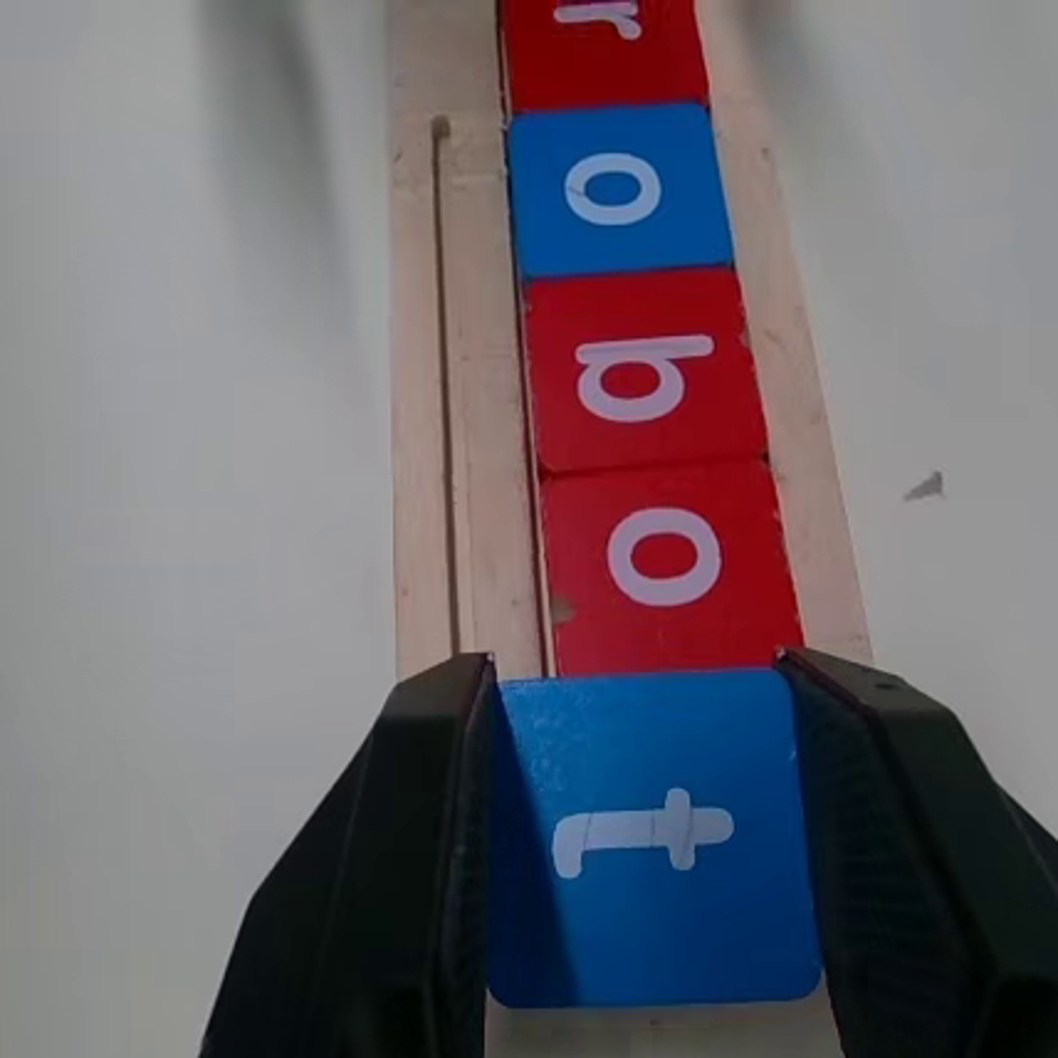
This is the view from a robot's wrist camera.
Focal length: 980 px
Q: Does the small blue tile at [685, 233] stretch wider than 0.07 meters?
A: No.
